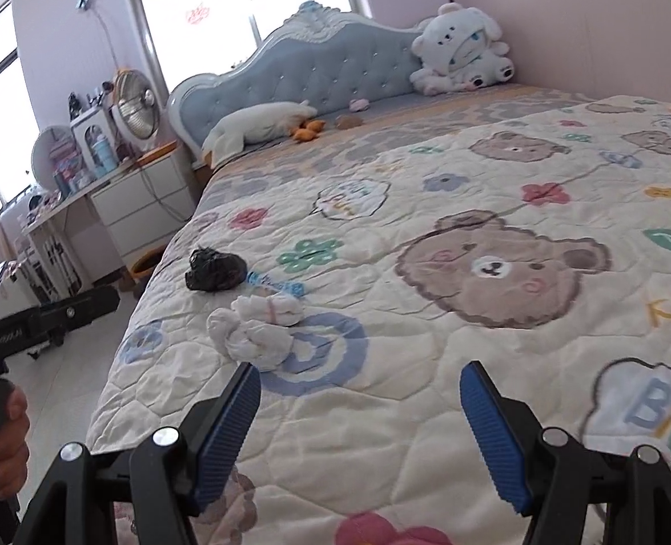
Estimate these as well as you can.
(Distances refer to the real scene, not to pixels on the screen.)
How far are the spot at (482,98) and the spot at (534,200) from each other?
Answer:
135.8 centimeters
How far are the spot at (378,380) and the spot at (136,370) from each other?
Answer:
28.3 centimeters
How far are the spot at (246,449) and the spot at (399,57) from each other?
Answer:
233.9 centimeters
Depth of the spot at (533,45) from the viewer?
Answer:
146.1 centimeters
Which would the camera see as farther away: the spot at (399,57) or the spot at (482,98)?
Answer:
the spot at (399,57)
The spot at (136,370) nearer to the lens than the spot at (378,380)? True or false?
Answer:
false
